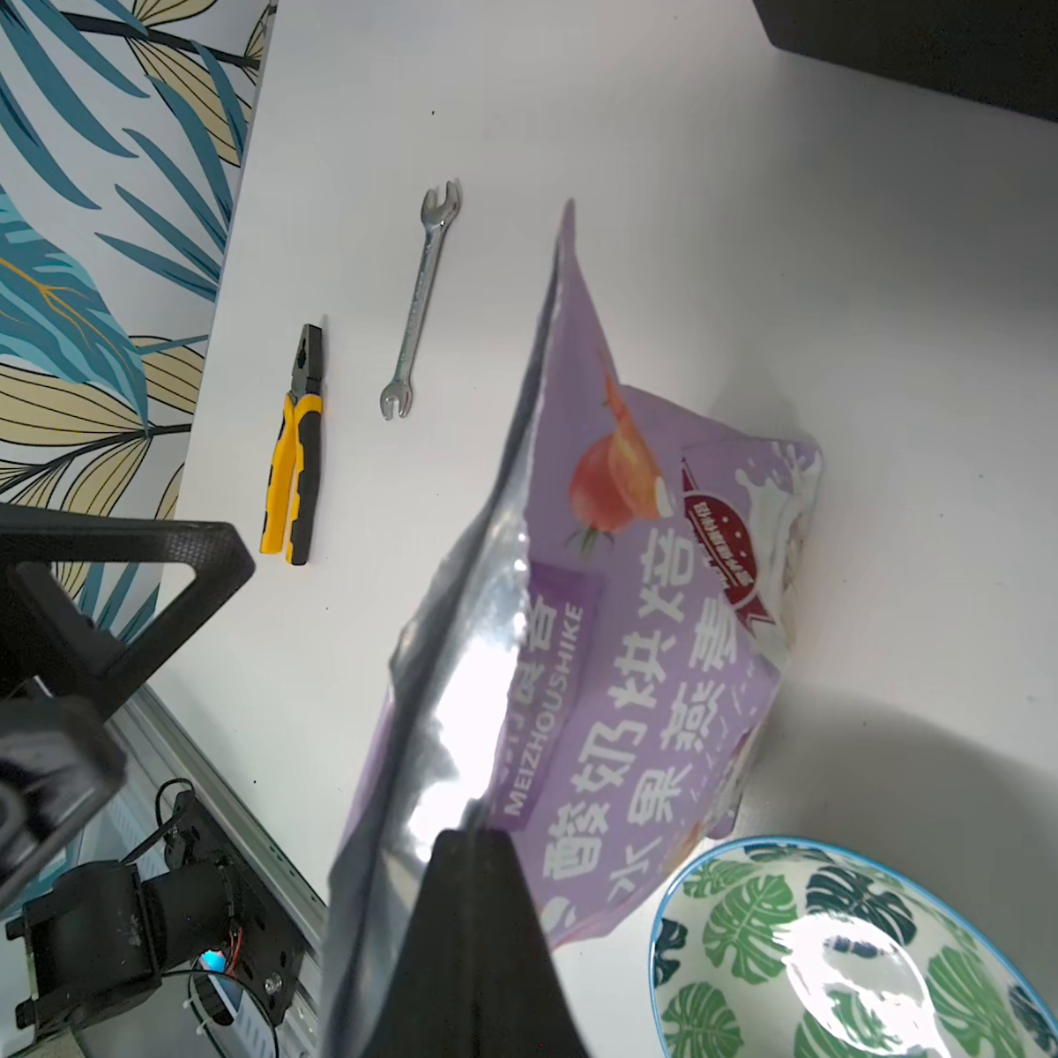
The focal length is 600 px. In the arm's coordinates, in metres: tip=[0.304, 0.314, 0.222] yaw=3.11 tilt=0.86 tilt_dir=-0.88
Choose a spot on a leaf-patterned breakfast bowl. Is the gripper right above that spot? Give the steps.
Leaf-patterned breakfast bowl: at (829, 963)
Going straight down, the gripper lands at: (562, 812)
Offset right in the image: about 0.016 m
Offset up in the image: about -0.094 m
Image right, in the arm's axes = (cos(yaw), sin(yaw)) = (cos(3.11), sin(3.11)) = (-1.000, 0.032)
Image up, in the arm's axes = (-sin(yaw), cos(yaw)) = (-0.032, -1.000)
Move = offset right * image right + offset up * image up = 0.016 * (-1.000, 0.032) + (-0.094) * (-0.032, -1.000) = (-0.013, 0.095) m
New position = tip + move = (0.304, 0.314) + (-0.013, 0.095) = (0.291, 0.409) m
Distance to move = sqrt((-0.013)^2 + 0.095^2) = 0.096 m
Lined up (within 0.02 m)? 0.096 >= 0.02, so no
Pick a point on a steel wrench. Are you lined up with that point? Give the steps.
Steel wrench: at (419, 293)
Going straight down, the gripper lands at: (562, 812)
Offset right in the image: about -0.202 m
Offset up in the image: about 0.238 m
Image right, in the arm's axes = (cos(yaw), sin(yaw)) = (cos(3.11), sin(3.11)) = (-1.000, 0.032)
Image up, in the arm's axes = (-sin(yaw), cos(yaw)) = (-0.032, -1.000)
Move = offset right * image right + offset up * image up = -0.202 * (-1.000, 0.032) + 0.238 * (-0.032, -1.000) = (0.194, -0.244) m
New position = tip + move = (0.304, 0.314) + (0.194, -0.244) = (0.498, 0.070) m
Distance to move = sqrt(0.194^2 + (-0.244)^2) = 0.312 m
Lined up (within 0.02 m)? 0.312 >= 0.02, so no
